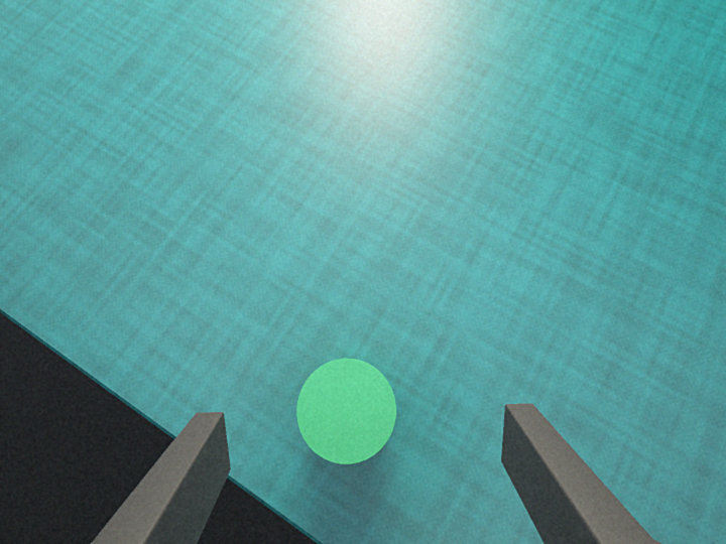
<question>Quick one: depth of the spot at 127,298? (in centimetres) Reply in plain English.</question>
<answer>The range from the camera to the spot at 127,298 is 17.7cm.</answer>
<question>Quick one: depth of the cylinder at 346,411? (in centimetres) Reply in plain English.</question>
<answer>The range from the camera to the cylinder at 346,411 is 12.9cm.</answer>
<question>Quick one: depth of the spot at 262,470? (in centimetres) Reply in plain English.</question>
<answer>The range from the camera to the spot at 262,470 is 15.6cm.</answer>
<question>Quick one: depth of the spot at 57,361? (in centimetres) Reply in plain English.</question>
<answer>The range from the camera to the spot at 57,361 is 79.4cm.</answer>
